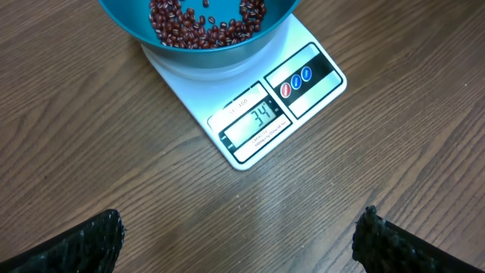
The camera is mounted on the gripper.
depth reading for the white scale at pixel column 251, row 99	246 mm.
end effector lateral offset to the blue bowl at pixel column 129, row 11	Left: 96 mm.
the white scale at pixel column 251, row 99 L-R distance from jaws	Right: 9 mm.
distance from camera to the blue bowl at pixel column 129, row 11	205 mm.
